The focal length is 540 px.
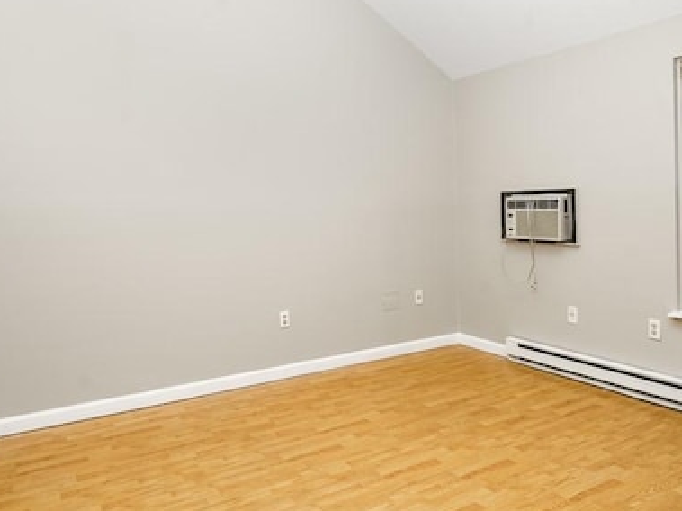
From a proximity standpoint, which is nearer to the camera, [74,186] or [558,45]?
[74,186]

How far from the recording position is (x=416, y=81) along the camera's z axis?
14.1 ft

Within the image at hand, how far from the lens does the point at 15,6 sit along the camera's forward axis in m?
2.75

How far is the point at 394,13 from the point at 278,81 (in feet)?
3.66

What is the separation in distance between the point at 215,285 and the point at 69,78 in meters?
1.48

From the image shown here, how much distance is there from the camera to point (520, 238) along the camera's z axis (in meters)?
4.01

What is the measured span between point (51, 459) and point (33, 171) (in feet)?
4.84

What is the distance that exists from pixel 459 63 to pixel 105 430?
3.57 m

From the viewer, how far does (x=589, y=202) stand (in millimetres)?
3599

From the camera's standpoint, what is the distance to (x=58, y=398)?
3.03 m

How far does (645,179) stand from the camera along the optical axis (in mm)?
3288

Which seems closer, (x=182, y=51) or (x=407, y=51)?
(x=182, y=51)

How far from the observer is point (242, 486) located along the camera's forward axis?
2.40 metres

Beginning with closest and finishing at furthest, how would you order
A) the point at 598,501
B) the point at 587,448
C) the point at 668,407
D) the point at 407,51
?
the point at 598,501
the point at 587,448
the point at 668,407
the point at 407,51

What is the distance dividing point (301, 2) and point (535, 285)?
8.65ft

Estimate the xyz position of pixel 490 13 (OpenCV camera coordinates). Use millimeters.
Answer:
(1020, -1667, 3647)

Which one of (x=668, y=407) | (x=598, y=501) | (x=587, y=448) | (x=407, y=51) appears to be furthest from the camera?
(x=407, y=51)

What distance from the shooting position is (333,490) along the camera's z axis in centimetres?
237

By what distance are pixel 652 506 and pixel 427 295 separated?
2.40m

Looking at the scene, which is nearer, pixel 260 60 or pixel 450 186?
pixel 260 60

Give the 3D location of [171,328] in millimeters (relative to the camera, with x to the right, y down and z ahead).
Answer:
(-1045, 439, 3344)

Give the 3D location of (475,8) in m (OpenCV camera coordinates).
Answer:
(0.92, -1.71, 3.65)

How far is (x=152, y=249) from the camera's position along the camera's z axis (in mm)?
3248
